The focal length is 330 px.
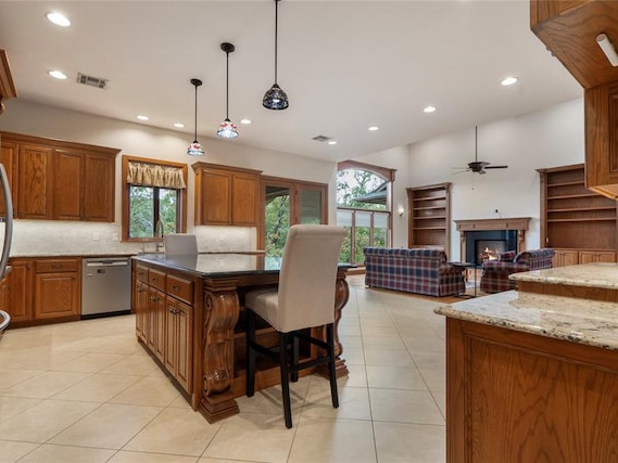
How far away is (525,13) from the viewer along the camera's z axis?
2.61 m

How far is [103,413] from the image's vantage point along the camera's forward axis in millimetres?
2093

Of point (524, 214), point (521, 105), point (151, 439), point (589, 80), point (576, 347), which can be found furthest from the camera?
point (524, 214)

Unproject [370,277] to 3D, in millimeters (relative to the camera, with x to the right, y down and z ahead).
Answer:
(1301, 953, 6879)

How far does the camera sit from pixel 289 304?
197 centimetres

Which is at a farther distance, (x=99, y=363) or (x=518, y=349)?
(x=99, y=363)

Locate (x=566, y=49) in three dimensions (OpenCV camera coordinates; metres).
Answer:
(0.85, -0.60, 1.07)

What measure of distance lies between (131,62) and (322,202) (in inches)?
191

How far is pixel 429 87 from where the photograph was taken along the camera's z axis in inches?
154

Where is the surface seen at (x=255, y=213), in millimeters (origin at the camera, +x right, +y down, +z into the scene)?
(-1016, -355, 6368)

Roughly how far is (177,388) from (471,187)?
9038mm

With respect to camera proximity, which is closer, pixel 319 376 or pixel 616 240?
pixel 319 376

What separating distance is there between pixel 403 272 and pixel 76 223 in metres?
5.43

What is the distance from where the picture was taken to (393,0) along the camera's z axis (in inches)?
99.5

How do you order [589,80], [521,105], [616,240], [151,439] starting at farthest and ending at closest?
[616,240] > [521,105] > [151,439] > [589,80]

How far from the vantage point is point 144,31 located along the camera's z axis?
2944 mm

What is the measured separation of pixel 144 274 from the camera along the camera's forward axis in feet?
10.2

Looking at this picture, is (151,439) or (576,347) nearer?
(576,347)

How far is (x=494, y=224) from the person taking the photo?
8433mm

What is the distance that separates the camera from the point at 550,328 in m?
0.95

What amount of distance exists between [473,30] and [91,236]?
5415 millimetres

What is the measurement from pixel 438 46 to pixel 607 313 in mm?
2833

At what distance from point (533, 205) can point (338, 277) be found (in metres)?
7.47
